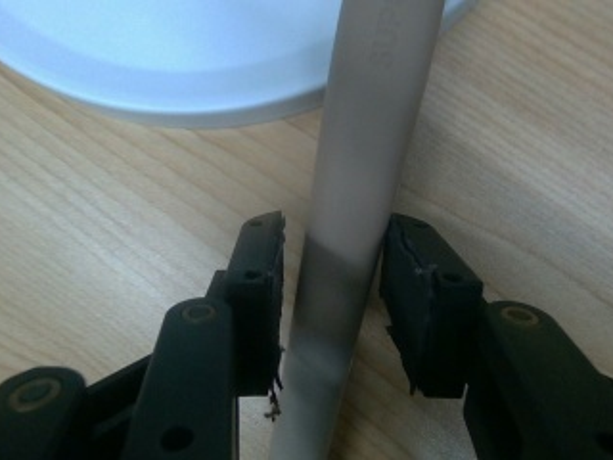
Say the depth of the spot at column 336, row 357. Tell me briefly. 8.7 cm, roughly.
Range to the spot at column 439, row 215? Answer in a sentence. It's about 11.9 cm away.
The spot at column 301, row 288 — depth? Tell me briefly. Estimated at 8.6 cm.
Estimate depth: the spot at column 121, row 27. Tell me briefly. About 11.7 cm from the camera.
